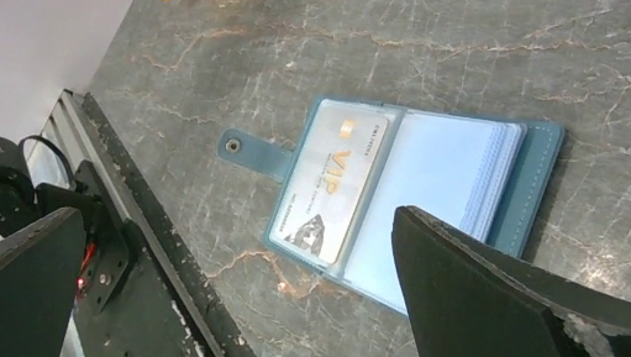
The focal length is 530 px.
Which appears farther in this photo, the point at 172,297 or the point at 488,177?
the point at 172,297

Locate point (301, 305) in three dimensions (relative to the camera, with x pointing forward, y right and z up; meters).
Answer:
(0.315, -0.009, -0.074)

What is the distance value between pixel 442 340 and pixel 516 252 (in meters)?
0.13

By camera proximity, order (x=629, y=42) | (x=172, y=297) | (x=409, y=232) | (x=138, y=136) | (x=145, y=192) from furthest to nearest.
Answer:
(x=138, y=136) → (x=145, y=192) → (x=172, y=297) → (x=629, y=42) → (x=409, y=232)

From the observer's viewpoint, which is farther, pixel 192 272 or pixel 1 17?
pixel 1 17

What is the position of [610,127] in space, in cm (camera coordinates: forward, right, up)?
(23.5, 11.9, 2.1)

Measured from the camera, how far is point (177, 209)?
43.7 cm

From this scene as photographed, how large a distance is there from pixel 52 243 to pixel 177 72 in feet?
1.37

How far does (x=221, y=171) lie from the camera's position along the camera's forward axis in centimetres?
40.8

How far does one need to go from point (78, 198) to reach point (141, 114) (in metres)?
0.11

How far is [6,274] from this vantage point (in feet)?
0.31

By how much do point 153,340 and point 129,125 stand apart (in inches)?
9.76

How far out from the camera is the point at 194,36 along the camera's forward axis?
1.671 ft

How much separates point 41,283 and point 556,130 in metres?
0.21

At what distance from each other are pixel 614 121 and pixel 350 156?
0.418ft

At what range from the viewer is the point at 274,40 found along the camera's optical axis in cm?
41.3

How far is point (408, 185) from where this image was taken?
0.902ft

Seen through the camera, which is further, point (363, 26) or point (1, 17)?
point (1, 17)

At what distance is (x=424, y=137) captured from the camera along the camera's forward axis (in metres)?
0.28

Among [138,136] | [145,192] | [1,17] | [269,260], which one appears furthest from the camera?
[1,17]

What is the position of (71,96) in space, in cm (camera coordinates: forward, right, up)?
(71.9, -34.9, 11.6)

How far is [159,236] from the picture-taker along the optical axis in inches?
17.55

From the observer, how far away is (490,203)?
0.793ft
